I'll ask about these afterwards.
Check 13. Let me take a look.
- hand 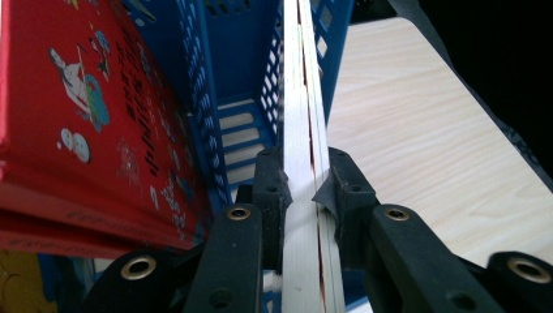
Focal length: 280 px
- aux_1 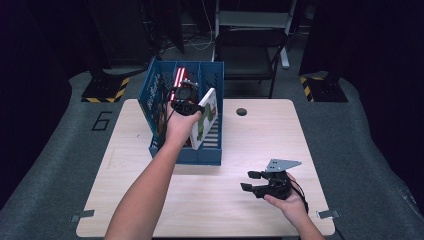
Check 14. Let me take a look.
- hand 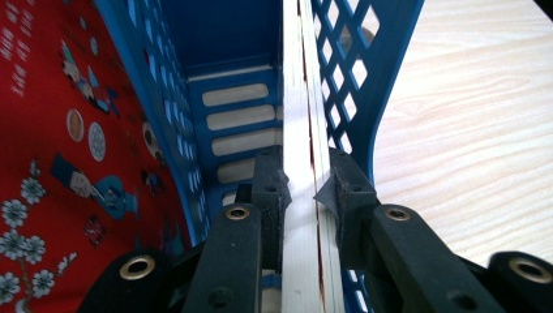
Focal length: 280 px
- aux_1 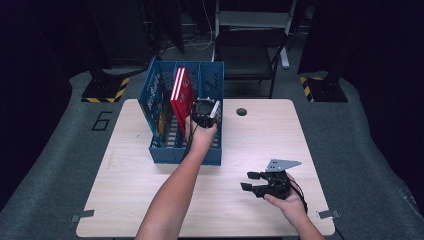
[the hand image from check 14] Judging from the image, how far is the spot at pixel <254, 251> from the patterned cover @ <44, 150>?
3.1 in
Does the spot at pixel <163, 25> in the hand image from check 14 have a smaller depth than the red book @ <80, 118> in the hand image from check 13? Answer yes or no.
no
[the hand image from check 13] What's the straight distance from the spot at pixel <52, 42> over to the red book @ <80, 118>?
0.9 in
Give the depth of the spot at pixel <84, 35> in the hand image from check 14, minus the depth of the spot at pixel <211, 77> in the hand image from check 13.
-1.1 in
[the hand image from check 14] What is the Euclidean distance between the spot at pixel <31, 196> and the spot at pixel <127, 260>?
1.7 in
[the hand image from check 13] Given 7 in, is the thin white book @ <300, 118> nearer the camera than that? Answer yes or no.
yes
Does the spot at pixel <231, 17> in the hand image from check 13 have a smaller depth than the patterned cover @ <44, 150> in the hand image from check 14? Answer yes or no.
no
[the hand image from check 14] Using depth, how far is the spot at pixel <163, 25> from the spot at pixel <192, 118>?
3.4 in
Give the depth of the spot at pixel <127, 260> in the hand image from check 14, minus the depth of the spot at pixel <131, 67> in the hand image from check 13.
-4.6 in
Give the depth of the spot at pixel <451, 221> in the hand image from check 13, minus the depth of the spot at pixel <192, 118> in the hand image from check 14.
4.5 in
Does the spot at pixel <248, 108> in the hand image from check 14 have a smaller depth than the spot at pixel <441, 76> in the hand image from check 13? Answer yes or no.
yes
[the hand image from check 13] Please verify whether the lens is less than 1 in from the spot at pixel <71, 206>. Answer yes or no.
no
